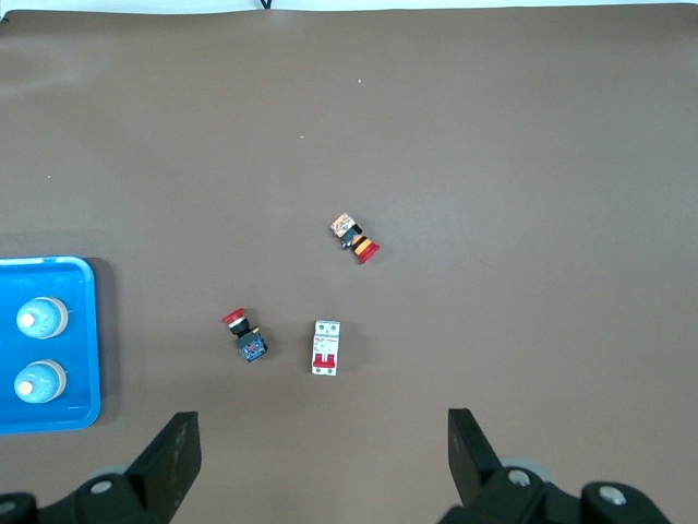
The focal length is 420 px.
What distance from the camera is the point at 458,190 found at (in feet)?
2.194

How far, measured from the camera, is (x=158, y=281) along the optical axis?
0.662 m

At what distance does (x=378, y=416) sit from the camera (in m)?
0.667

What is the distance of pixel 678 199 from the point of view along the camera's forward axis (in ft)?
2.204

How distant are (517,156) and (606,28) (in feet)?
0.829

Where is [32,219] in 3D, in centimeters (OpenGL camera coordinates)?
(-50.4, 6.9, -66.0)

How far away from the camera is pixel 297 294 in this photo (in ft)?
2.181

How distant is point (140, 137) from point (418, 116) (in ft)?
1.448

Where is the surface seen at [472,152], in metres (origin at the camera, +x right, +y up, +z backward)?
(0.193, 0.177, -0.669)

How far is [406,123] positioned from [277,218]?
0.253m

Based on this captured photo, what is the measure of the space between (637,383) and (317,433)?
51.8 centimetres

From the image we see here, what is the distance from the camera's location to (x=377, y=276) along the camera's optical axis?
667 millimetres

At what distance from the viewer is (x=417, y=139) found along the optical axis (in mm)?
668

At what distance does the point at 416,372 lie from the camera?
66.7 cm
